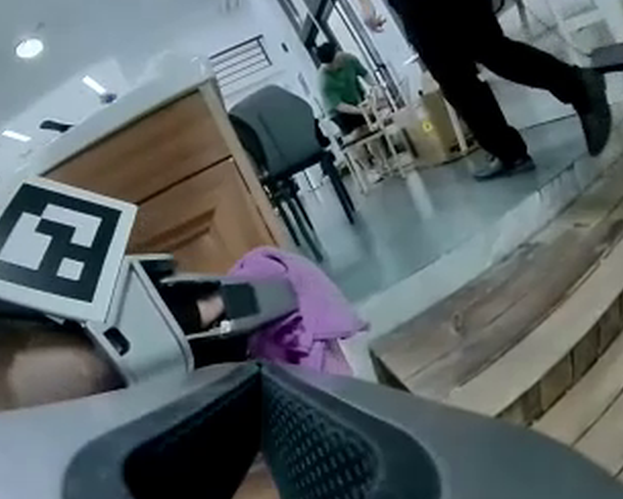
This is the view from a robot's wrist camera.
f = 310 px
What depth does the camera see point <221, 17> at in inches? 203.9
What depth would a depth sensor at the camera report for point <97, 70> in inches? 181.0
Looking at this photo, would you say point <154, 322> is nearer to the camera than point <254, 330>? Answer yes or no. yes
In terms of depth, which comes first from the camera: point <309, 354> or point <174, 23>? point <309, 354>
